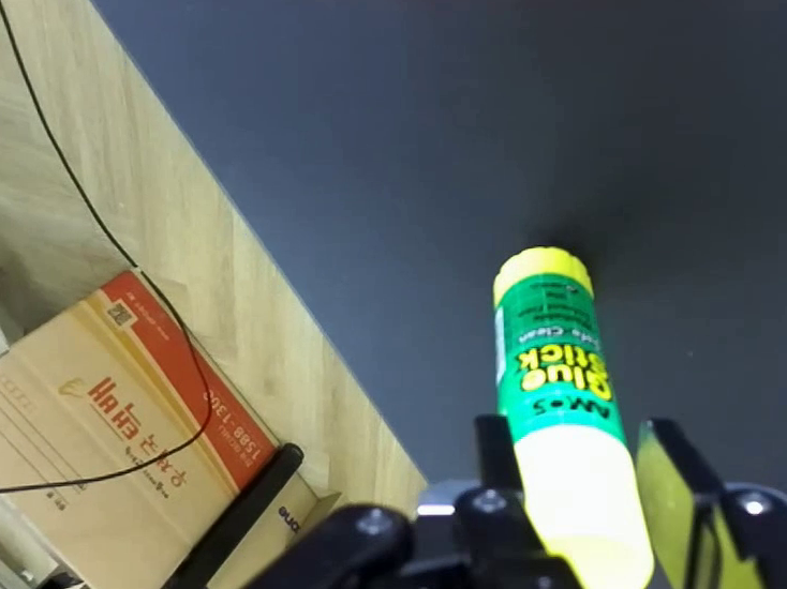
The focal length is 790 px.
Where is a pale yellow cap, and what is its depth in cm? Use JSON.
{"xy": [537, 259], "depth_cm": 23.4}
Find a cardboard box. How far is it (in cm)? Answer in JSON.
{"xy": [89, 398], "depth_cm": 117.9}
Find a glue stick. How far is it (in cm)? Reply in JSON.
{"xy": [557, 396], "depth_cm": 17.9}
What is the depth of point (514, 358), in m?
0.200
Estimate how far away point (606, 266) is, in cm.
24.4
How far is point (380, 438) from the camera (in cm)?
134.1
